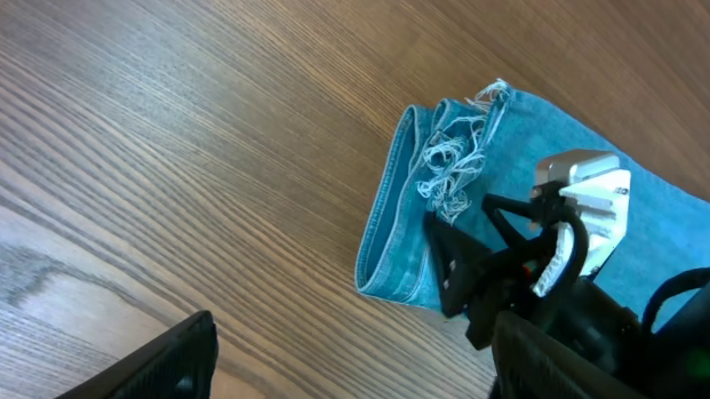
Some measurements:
1. I'm trying to tell which is farther from the camera, point x=691, y=180 or point x=588, y=170.
Probably point x=691, y=180.
2. Distance, point x=309, y=310 to point x=233, y=167 in centimetres? Round it.
I'd say 14 cm.
3. What is the Euclidean distance between point x=588, y=170 and point x=691, y=180 in centimetres? Round it.
Roughly 39 cm in a straight line.
4. Calculate the distance from point x=603, y=310 to point x=84, y=74. (in centimetres) Round it.
Straight line: 38 cm.
5. Does point x=84, y=74 fall at a range of less than 53 cm from the camera?
yep
